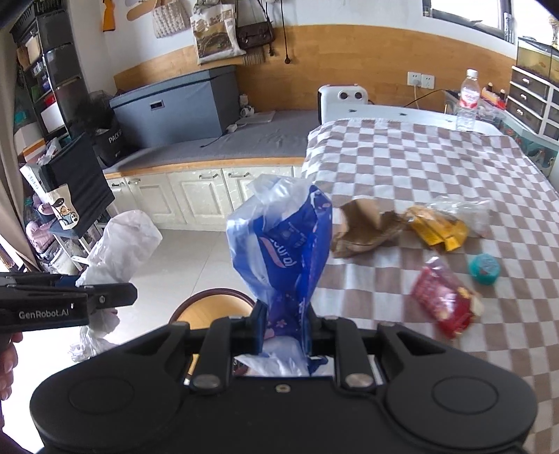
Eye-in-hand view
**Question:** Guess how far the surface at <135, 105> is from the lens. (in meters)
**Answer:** 1.170 meters.

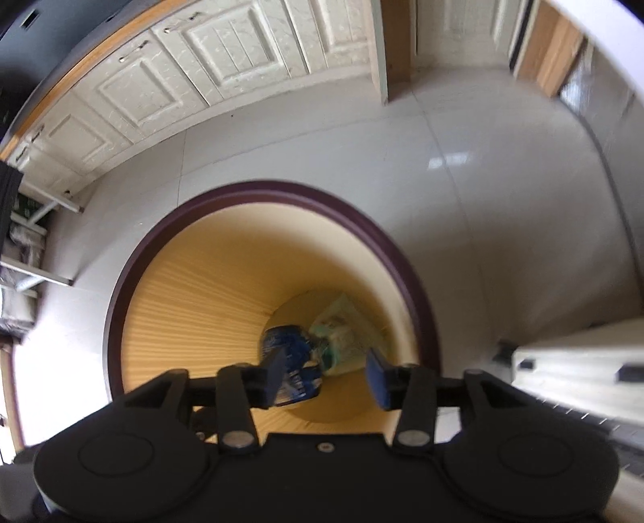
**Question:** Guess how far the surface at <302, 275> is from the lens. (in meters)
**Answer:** 0.352 meters.

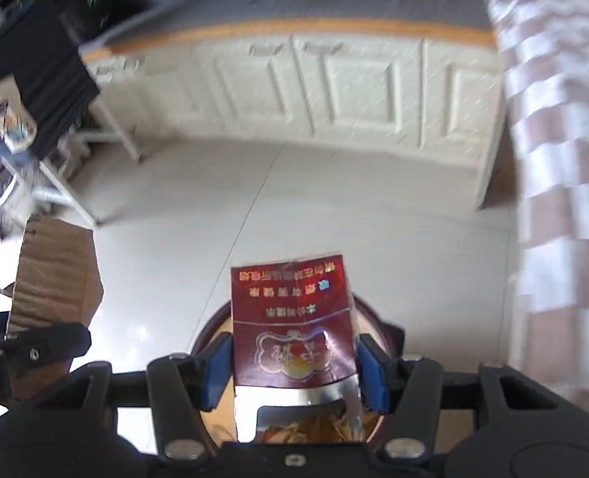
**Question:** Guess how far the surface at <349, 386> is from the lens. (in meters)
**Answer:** 0.119 meters.

